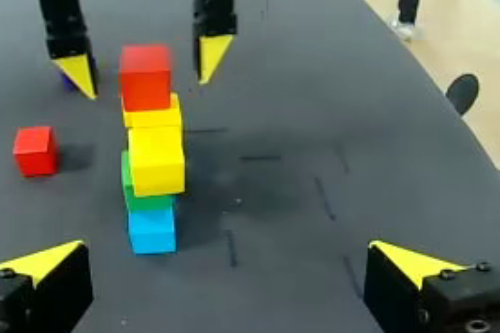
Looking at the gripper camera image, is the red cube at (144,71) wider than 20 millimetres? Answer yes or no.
Yes
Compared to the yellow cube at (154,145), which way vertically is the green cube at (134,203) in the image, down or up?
Down
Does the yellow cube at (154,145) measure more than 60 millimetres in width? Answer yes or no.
No
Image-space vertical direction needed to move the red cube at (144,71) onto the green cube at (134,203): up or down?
Down
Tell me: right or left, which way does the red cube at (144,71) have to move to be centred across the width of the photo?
Right
